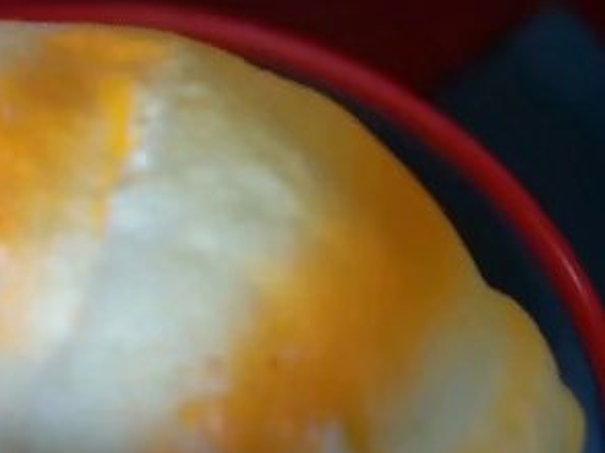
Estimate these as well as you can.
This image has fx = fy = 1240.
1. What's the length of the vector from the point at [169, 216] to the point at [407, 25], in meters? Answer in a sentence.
Going straight from the point at [169, 216] to the point at [407, 25] covers 0.141m.
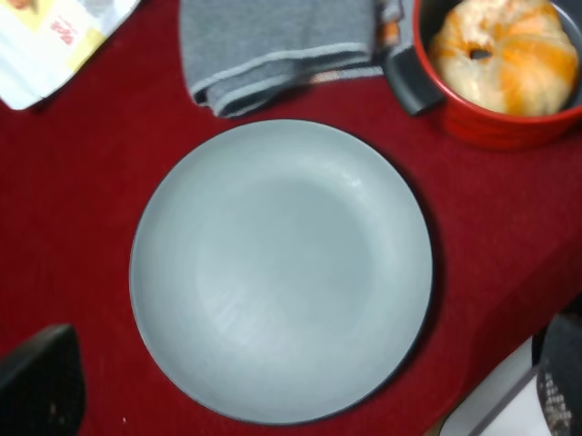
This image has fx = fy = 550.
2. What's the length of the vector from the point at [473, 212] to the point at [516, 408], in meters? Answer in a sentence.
Going straight from the point at [473, 212] to the point at [516, 408] covers 0.139m.
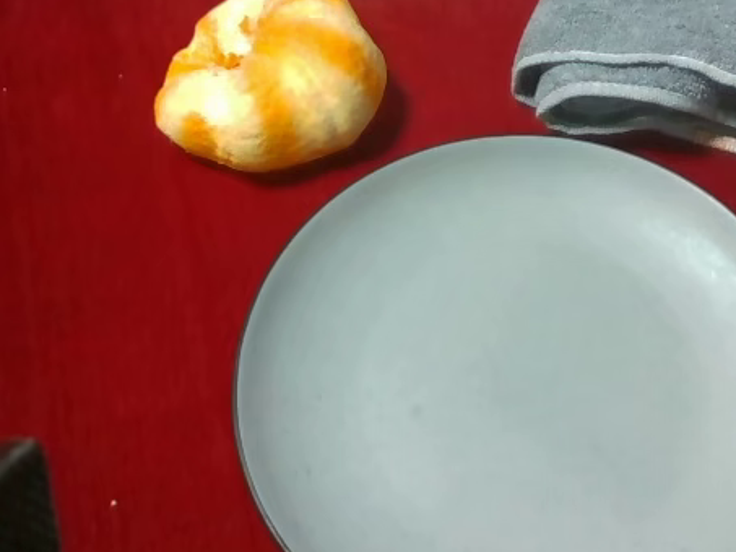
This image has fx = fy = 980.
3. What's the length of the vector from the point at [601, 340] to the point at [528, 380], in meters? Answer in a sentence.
Going straight from the point at [601, 340] to the point at [528, 380] covers 0.035m.
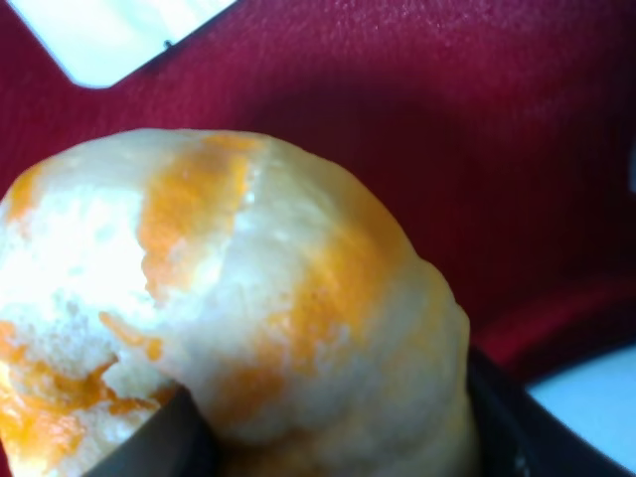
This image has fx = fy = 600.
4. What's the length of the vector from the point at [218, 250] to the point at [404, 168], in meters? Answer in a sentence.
Going straight from the point at [218, 250] to the point at [404, 168] covers 0.103m.
